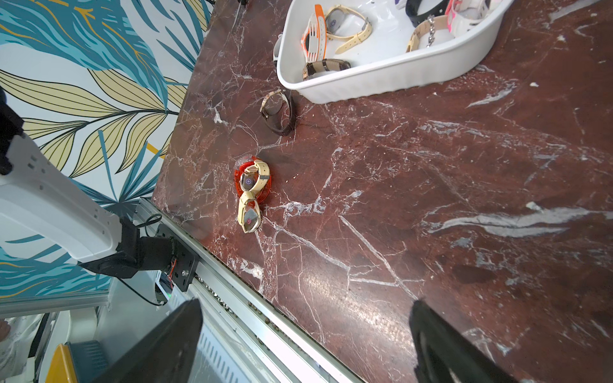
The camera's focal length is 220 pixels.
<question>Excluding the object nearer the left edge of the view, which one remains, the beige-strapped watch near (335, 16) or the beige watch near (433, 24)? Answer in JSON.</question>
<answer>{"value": "the beige watch"}</answer>
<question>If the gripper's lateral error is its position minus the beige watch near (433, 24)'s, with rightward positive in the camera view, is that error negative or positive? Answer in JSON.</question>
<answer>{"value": "negative"}</answer>
